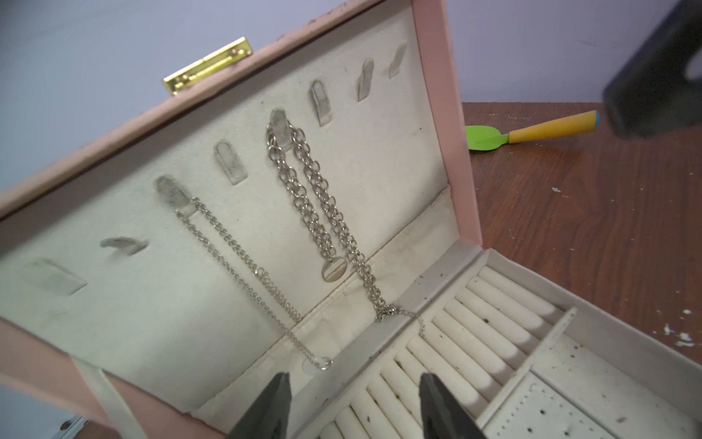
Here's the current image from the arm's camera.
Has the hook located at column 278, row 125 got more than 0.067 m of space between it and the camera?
yes
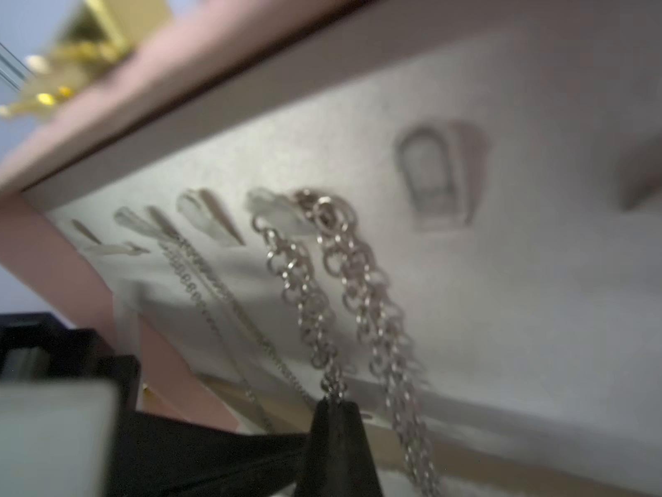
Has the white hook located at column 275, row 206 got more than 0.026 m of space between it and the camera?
yes
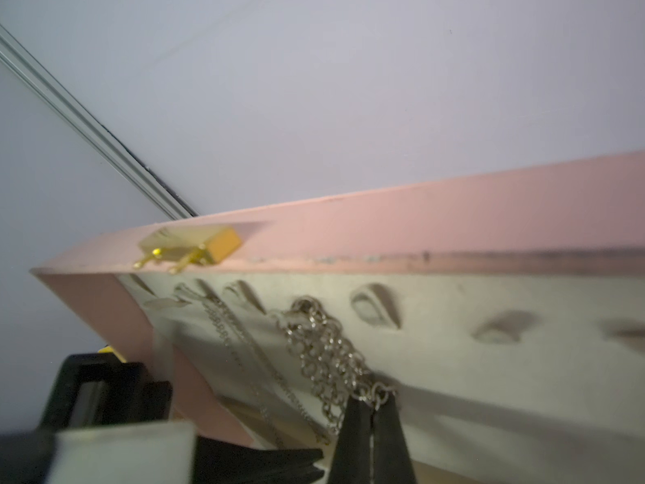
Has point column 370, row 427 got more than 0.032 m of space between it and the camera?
yes
